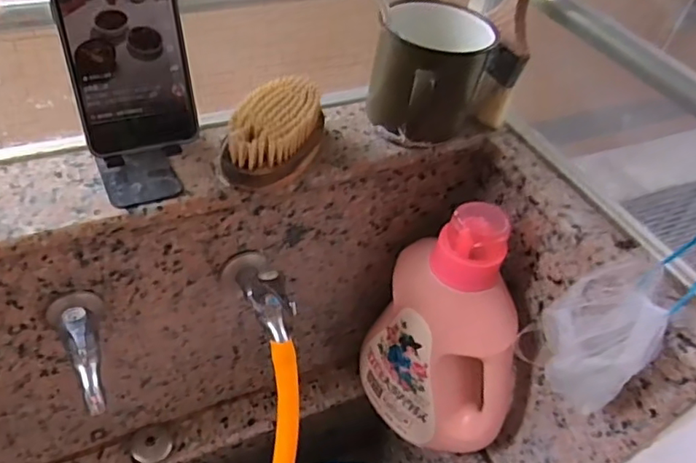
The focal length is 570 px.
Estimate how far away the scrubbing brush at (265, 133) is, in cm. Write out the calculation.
Edge pixels: (272, 80), (271, 185)
Physical size across the view ≈ 8.6 cm
Apparent size = √((272 − 271)² + (185 − 80)²) = 105 px
Distance from the camera = focal length × physical size / apparent size = 570 × 8.6 / 105 = 46.7 cm
